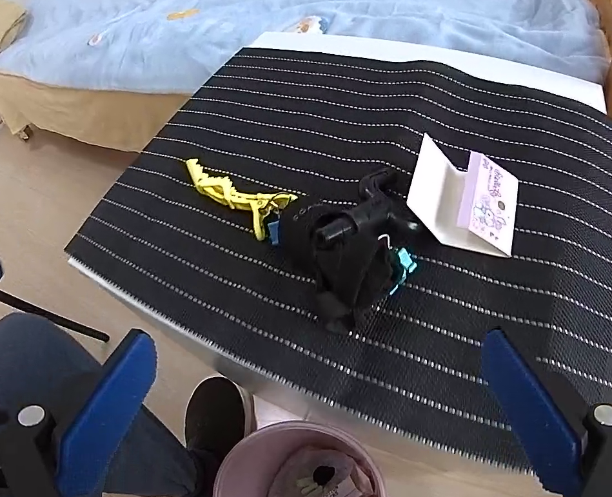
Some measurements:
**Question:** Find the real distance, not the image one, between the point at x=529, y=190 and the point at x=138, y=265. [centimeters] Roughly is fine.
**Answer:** Roughly 28 centimeters in a straight line.

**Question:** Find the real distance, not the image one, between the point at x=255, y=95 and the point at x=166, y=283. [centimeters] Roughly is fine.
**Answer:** Roughly 20 centimeters in a straight line.

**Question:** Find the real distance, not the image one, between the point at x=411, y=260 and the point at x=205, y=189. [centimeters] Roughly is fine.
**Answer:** Roughly 16 centimeters in a straight line.

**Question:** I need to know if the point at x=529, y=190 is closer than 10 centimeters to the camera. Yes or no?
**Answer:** No.

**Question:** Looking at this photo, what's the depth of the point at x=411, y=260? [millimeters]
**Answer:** That's 228 millimeters.

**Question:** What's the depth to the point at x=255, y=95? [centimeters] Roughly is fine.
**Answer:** 36 centimeters, roughly.

